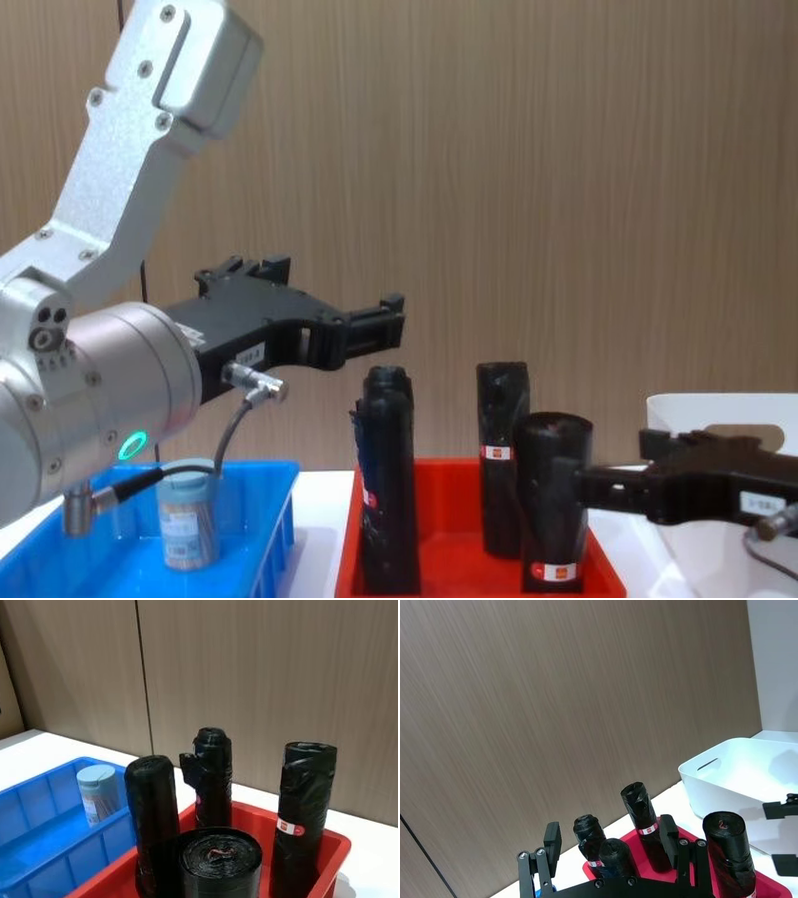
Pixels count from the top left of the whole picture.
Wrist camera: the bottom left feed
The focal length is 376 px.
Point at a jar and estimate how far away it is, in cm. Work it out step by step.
Position in the image: (98, 792)
Endpoints: (82, 798), (117, 788)
Apparent span = sqrt((117 - 82)^2 + (798 - 788)^2) = 36 px
Physical span: about 4.5 cm
Distance = focal length * physical span / apparent span = 376 * 4.5 / 36 = 47.0 cm
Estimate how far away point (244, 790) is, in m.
0.610
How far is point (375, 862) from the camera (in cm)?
44.5
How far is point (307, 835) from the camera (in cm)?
34.3
